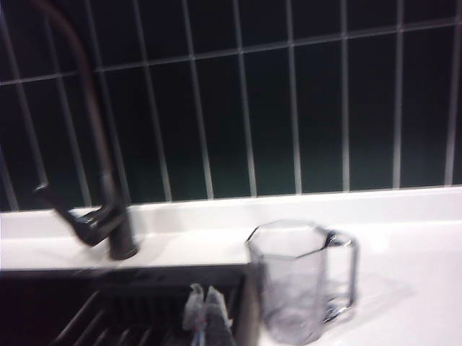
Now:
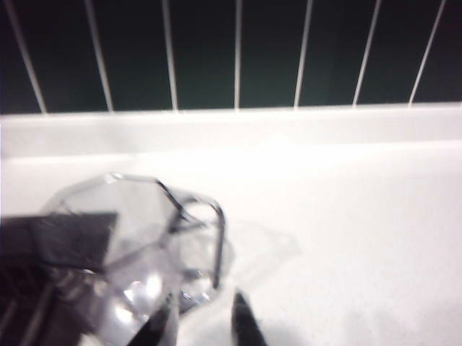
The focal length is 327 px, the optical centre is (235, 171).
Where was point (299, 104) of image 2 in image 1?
[397, 186]
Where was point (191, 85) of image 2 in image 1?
[311, 175]
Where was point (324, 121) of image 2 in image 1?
[422, 199]
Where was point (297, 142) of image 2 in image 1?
[400, 217]
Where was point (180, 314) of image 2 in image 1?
[327, 325]
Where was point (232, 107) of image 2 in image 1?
[341, 190]
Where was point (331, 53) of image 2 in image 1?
[420, 147]
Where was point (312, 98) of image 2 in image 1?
[408, 181]
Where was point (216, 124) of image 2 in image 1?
[331, 203]
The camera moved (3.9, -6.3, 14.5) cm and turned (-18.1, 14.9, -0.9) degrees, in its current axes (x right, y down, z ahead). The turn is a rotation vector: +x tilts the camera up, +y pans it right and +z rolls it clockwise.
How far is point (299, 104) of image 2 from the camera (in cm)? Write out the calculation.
Match in image 1: (397, 186)
Lens distortion: small
Corrected for the turn = (397, 186) rotated by (18.1, -14.9, 0.9) degrees = (305, 85)
Parallax in y = 85 − 104 = -19 px
Pixels from centre = 85 − 171 = -86 px
Depth = (focal length × move down − pixels from centre × move ahead) / parallax = (327 × (-6.3) − (-86) × 14.5) / (-19) = (-2060.1 − (-1247)) / (-19) = -813.1 / (-19) = 42.8 cm
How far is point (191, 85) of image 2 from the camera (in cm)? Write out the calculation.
Match in image 1: (311, 175)
Lens distortion: small
Corrected for the turn = (311, 175) rotated by (18.1, -14.9, 0.9) degrees = (226, 70)
Parallax in x = 226 − 191 = 35 px
Pixels from centre = 226 − 235 = -9 px
Depth = (focal length × move right − pixels from centre × move ahead) / parallax = (327 × 3.9 − (-9) × 14.5) / 35 = (1275.3 − (-130.5)) / 35 = 1405.8 / 35 = 40.2 cm
